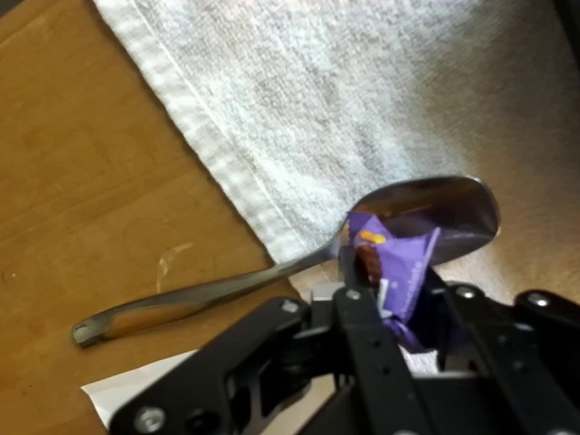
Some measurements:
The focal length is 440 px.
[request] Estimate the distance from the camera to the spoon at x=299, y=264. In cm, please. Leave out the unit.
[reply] 19.8
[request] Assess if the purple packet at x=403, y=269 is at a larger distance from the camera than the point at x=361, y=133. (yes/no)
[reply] No
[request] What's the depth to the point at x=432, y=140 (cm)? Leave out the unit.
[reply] 17.9
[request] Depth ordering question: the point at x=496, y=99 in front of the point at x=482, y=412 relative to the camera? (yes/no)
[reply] No
